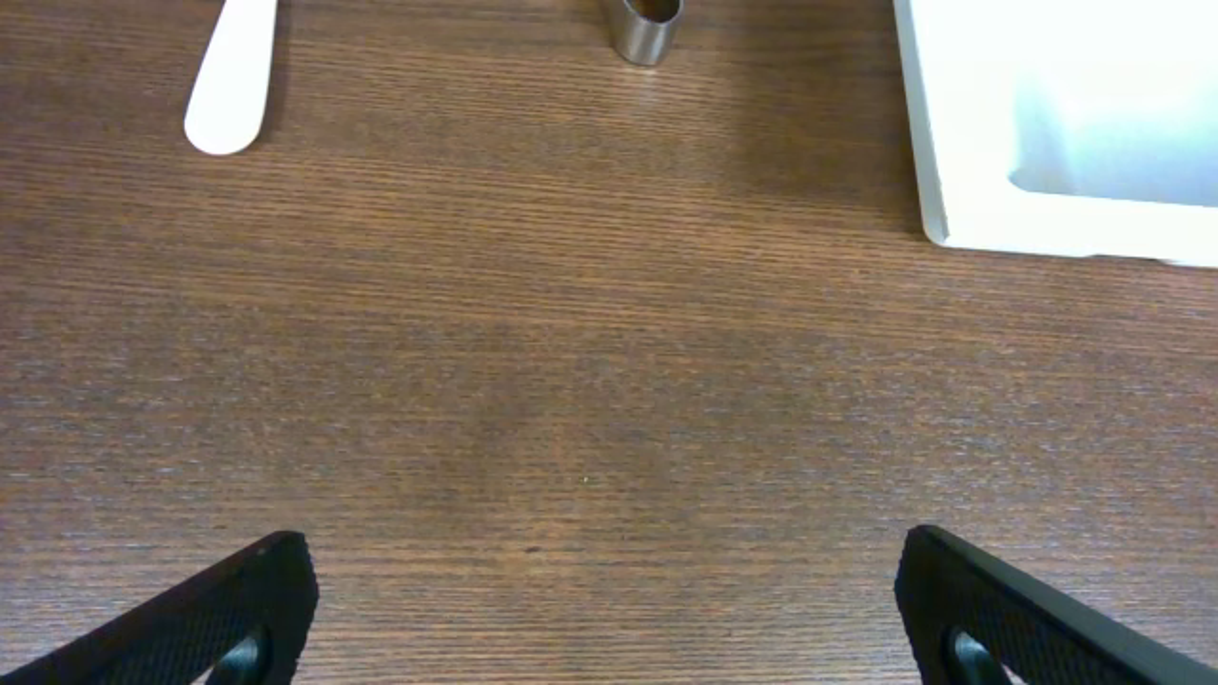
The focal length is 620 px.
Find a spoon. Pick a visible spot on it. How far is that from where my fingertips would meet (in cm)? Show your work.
Where the fingertips would meet: pixel (604, 563), depth ≈ 9.5 cm
Spoon: pixel (225, 107), depth ≈ 19.2 cm
Forward = object depth - fingertip depth = 19.2 - 9.5 = 9.7 cm
Right of the fingertips ≈ -12.0 cm
Down from the fingertips ≈ -10.8 cm
Total distance = √(forward² + right² + down²) = √(9.7² + (-12.0)² + (-10.8)²) = 18.8 cm
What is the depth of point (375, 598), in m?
0.159
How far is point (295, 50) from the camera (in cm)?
20.3
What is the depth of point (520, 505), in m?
0.169
